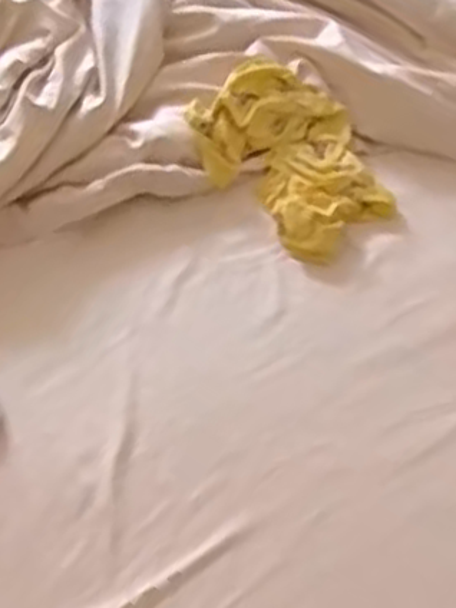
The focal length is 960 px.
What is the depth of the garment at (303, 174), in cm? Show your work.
Edge pixels: (226, 78), (339, 245)
Real size ≈ 24.7 cm
Apparent size = √((339 - 226)² + (245 - 78)²) = 202 px
Depth = focal length · real size / apparent size = 960 · 24.7 / 202 = 117.4 cm
